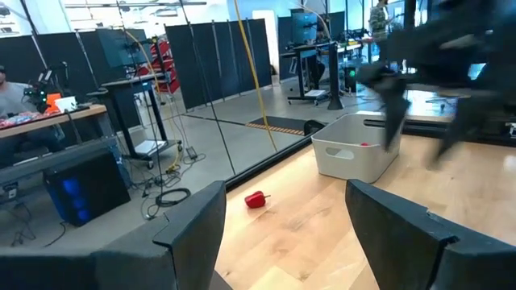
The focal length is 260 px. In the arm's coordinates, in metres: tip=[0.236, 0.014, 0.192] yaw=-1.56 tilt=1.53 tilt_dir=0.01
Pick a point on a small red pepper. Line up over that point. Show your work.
Small red pepper: pixel (255, 200)
Going straight down, the gripper lands: below the picture
Offset right in the picture ≈ -0.048 m
Offset up in the picture ≈ 0.319 m
Picture right, in the arm's axes = (cos(yaw), sin(yaw)) = (cos(-1.56), sin(-1.56)) = (0.011, -1.000)
Picture up, in the arm's axes = (-sin(yaw), cos(yaw)) = (1.000, 0.011)
Move = offset right · picture right + offset up · picture up = -0.048 · (0.011, -1.000) + 0.319 · (1.000, 0.011) = (0.318, 0.052) m
New position = tip + move = (0.236, 0.014) + (0.318, 0.052) = (0.554, 0.066) m
Length of the move = √(0.318² + 0.052²) = 0.322 m
Lined up already (within 0.02 m)? 0.322 ≥ 0.02, so no
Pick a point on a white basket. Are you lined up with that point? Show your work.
White basket: pixel (350, 160)
Going straight down, the gripper lands: below the picture
Offset right in the picture ≈ 0.141 m
Offset up in the picture ≈ 0.358 m
Picture right, in the arm's axes = (cos(yaw), sin(yaw)) = (cos(-1.56), sin(-1.56)) = (0.011, -1.000)
Picture up, in the arm's axes = (-sin(yaw), cos(yaw)) = (1.000, 0.011)
Move = offset right · picture right + offset up · picture up = 0.141 · (0.011, -1.000) + 0.358 · (1.000, 0.011) = (0.360, -0.137) m
New position = tip + move = (0.236, 0.014) + (0.360, -0.137) = (0.596, -0.123) m
Length of the move = √(0.360² + (-0.137)²) = 0.385 m
Lined up (within 0.02 m)? 0.385 ≥ 0.02, so no
